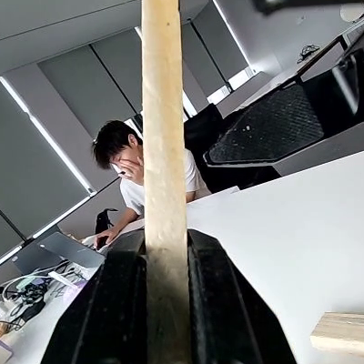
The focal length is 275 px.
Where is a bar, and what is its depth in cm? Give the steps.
Pixel: (163, 147)
Endpoints: (146, 201), (186, 200)
Size in the image = √((186 − 146)² + (201 − 200)²) = 40 px
True size ≈ 1.2 cm
Depth = focal length × true size / size in the image = 275 × 1.2 / 40 = 8.2 cm
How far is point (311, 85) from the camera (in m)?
0.12
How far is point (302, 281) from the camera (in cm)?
36.3
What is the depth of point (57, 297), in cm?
107.7
